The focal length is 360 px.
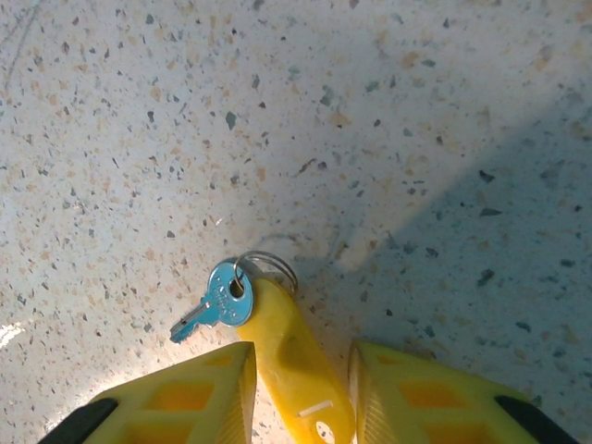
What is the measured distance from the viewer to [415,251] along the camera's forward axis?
8.3 cm

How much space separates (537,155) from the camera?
0.07 meters

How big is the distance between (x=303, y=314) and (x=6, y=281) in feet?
0.44

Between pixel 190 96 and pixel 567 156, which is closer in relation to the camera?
pixel 567 156

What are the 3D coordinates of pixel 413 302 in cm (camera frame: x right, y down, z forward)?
(2.7, 1.8, 8.5)

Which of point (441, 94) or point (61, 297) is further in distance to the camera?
point (61, 297)

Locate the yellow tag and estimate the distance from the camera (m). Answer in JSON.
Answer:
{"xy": [277, 324], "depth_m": 0.093}

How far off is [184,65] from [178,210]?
41 mm

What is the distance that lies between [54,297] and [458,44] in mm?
157

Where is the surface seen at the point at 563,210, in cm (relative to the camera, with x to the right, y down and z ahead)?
(5.2, -0.3, 7.1)

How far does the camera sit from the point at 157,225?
4.42 inches

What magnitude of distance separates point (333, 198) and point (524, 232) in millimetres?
41

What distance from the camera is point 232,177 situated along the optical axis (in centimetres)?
9.9

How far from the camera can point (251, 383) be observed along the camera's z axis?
0.282 feet

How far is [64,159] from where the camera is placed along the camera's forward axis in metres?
0.12

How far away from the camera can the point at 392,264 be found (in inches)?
3.37

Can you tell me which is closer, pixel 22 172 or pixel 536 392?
pixel 536 392

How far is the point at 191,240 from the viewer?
10.8 cm
